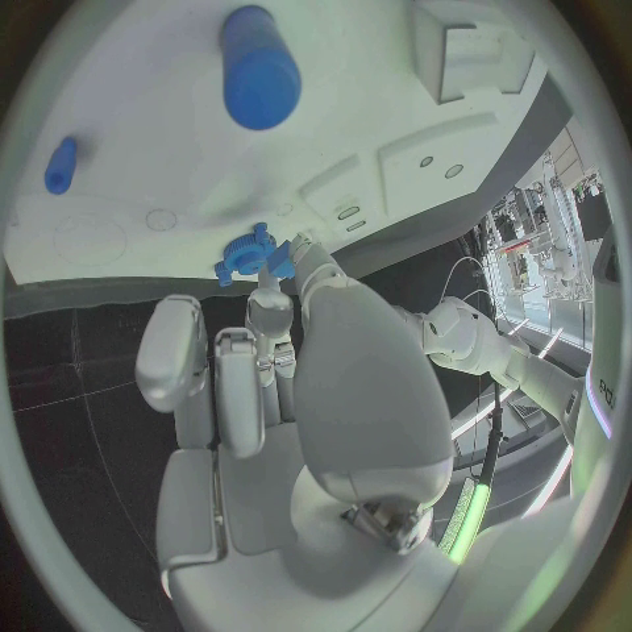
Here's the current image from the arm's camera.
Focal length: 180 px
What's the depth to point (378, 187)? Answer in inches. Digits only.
5.9

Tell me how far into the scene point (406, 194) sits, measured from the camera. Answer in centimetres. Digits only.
16.0

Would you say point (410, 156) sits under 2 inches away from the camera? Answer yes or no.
No.

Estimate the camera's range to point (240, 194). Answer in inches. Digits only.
4.4

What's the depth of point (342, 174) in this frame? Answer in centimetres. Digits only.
11.5

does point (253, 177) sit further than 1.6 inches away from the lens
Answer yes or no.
Yes.

